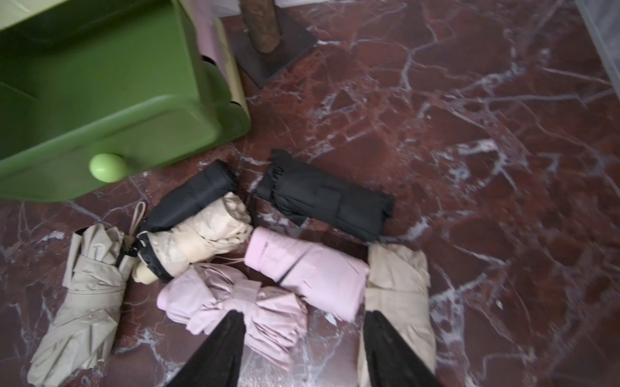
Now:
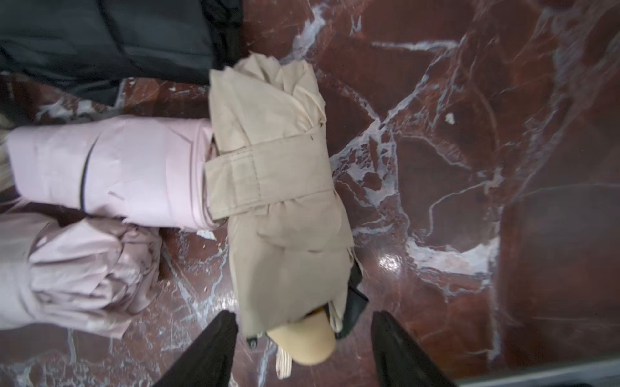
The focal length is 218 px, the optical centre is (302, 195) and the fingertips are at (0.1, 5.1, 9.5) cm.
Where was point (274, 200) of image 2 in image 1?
[402, 323]
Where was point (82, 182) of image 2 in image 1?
[289, 270]
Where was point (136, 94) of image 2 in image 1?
[314, 225]
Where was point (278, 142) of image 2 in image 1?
[409, 292]
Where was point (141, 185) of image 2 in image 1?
[324, 285]
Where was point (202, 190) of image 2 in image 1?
[358, 300]
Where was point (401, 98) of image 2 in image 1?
[468, 281]
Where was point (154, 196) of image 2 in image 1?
[329, 293]
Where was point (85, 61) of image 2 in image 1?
[309, 212]
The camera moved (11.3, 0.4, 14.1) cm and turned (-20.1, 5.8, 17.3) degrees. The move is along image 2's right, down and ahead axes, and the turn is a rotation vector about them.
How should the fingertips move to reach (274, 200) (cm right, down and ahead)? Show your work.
Match in image 1: (402, 323)
Lens distortion: small
With the camera's turn undone = (402, 323) rotated by (20.1, -5.8, -17.3) degrees = (386, 206)
Parallax in x = 386 - 274 = 112 px
Pixels from centre = 386 - 302 = 84 px
Depth = (focal length * move right - pixels from centre * move ahead) / parallax = (218 * 11.3 - 84 * 14.1) / 112 = (2463.4 - 1184.4) / 112 = 1279 / 112 = 11.4 cm
Right of the camera = (x - centre x) * depth / focal length = (274 - 302) * 11.4 / 218 = -1.5 cm
Down from the camera = (y - centre y) * depth / focal length = (200 - 195) * 11.4 / 218 = 0.3 cm
Offset = (right, down, depth) - fingertips = (-1.5, 0.3, 11.4) - (0.1, 5.1, 9.5) = (-1.6, -4.8, 1.9) cm
Between the fingers? no
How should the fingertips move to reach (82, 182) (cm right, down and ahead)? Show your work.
Match in image 1: (289, 270)
Lens distortion: small
With the camera's turn undone = (289, 270) rotated by (20.1, -5.8, -17.3) degrees = (279, 196)
Parallax in x = 279 - 82 = 197 px
Pixels from centre = 279 - 302 = -23 px
Depth = (focal length * move right - pixels from centre * move ahead) / parallax = (218 * 11.3 - (-23) * 14.1) / 197 = (2463.4 - (-324.3)) / 197 = 2787.7 / 197 = 14.2 cm
Right of the camera = (x - centre x) * depth / focal length = (82 - 302) * 14.2 / 218 = -14.3 cm
Down from the camera = (y - centre y) * depth / focal length = (182 - 195) * 14.2 / 218 = -0.8 cm
Offset = (right, down, depth) - fingertips = (-14.3, -0.8, 14.2) - (0.1, 5.1, 9.5) = (-14.4, -5.9, 4.7) cm
Between the fingers? no
